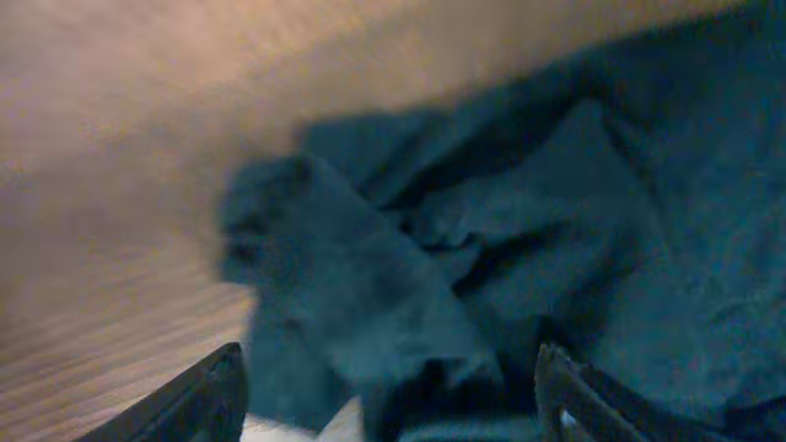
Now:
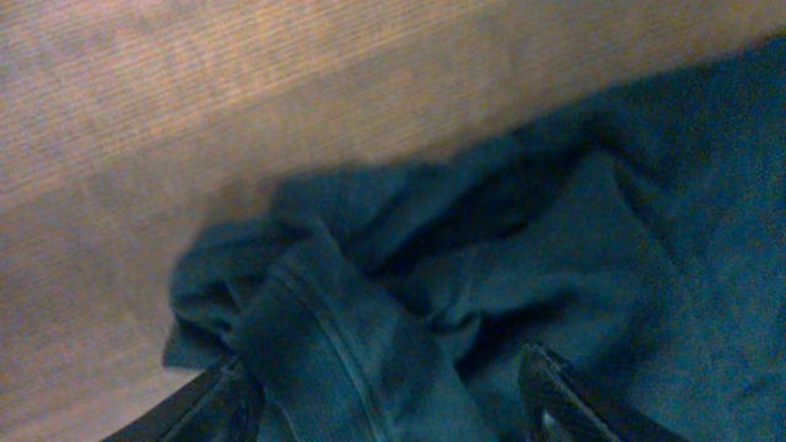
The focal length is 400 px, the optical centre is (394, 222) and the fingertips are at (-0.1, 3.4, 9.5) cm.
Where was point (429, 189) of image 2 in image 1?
[437, 132]
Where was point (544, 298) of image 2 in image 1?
[534, 226]
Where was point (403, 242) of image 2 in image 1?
[412, 178]
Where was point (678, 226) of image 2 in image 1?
[660, 168]
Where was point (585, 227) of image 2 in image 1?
[572, 166]
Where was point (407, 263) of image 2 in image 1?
[414, 197]
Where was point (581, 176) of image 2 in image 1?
[572, 121]
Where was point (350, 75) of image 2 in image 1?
[369, 34]
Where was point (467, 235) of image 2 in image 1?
[470, 171]
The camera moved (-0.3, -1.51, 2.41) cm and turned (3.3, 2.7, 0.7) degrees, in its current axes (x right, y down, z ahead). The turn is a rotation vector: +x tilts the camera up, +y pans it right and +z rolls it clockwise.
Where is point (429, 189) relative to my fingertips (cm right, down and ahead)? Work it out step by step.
Match in image 1: (437, 132)
Lens distortion: small
Corrected for the turn = (437, 132) rotated by (-3.3, -2.7, -0.7) degrees = (417, 156)
Parallax in y = 156 - 189 = -33 px
Pixels from centre = 156 - 222 = -66 px
Depth = (focal length * move down - pixels from centre * move ahead) / parallax = (400 * (-1.51) - (-66) * 2.41) / (-33) = (-604 - (-159.06)) / (-33) = -444.94 / (-33) = 13.5 cm
Right of the camera = (x - centre x) * depth / focal length = (429 - 394) * 13.5 / 400 = 1.2 cm
Down from the camera = (y - centre y) * depth / focal length = (189 - 222) * 13.5 / 400 = -1.1 cm
Offset = (right, down, depth) - fingertips = (1.2, -1.1, 13.5) - (-0.1, 3.4, 9.5) = (1.3, -4.5, 4.0) cm
Between the fingers? no
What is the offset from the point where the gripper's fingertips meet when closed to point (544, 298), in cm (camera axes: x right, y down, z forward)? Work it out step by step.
Match in image 1: (534, 226)
Lens distortion: small
Corrected for the turn = (534, 226) rotated by (-3.3, -2.7, -0.7) degrees = (514, 247)
Parallax in y = 247 - 298 = -51 px
Pixels from centre = 247 - 222 = 25 px
Depth = (focal length * move down - pixels from centre * move ahead) / parallax = (400 * (-1.51) - 25 * 2.41) / (-51) = (-604 - 60.25) / (-51) = -664.25 / (-51) = 13.0 cm
Right of the camera = (x - centre x) * depth / focal length = (544 - 394) * 13.0 / 400 = 4.9 cm
Down from the camera = (y - centre y) * depth / focal length = (298 - 222) * 13.0 / 400 = 2.5 cm
Offset = (right, down, depth) - fingertips = (4.9, 2.5, 13.0) - (-0.1, 3.4, 9.5) = (5.0, -0.9, 3.5) cm
Between the fingers? no
